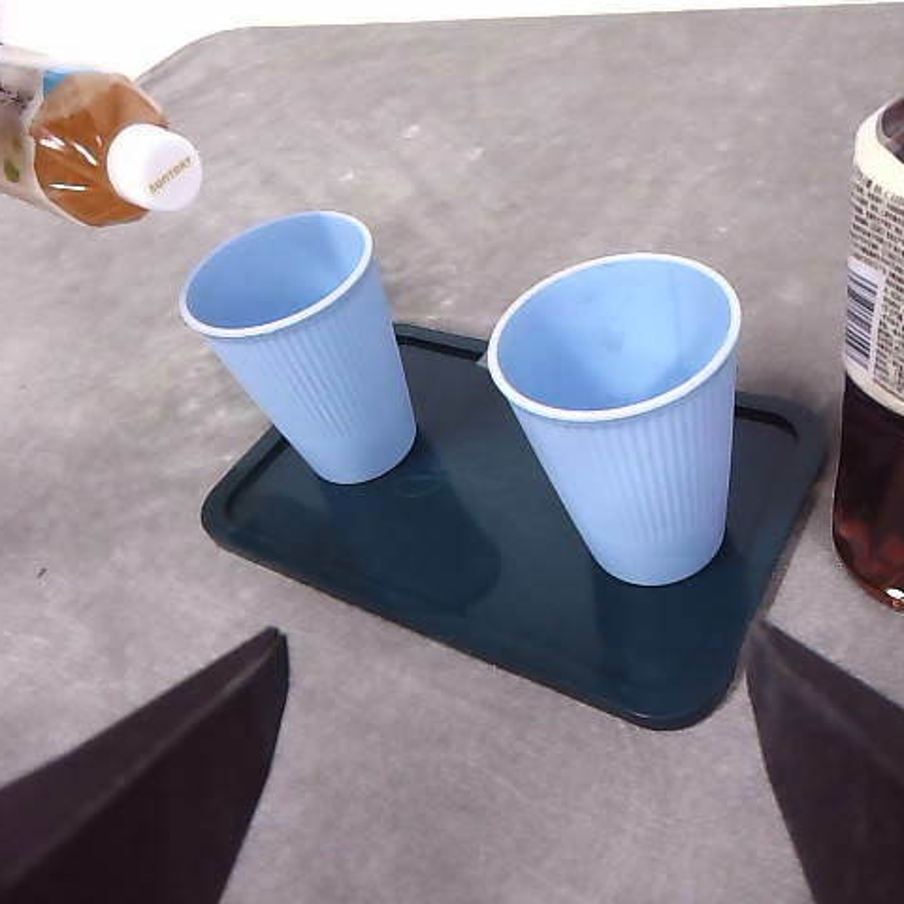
In the camera image, which side of the gripper is the blue cup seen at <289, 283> on: left or right?
(A) right
(B) left
Answer:
(B)
To get to the blue cup, must the tray seen at <456, 547> move right or left in the picture?
(A) left
(B) right
Answer:
(A)
Relative to the photo, should the tray seen at <456, 547> be pushed down or up so it arrives at the blue cup?
(A) down
(B) up
Answer:
(B)
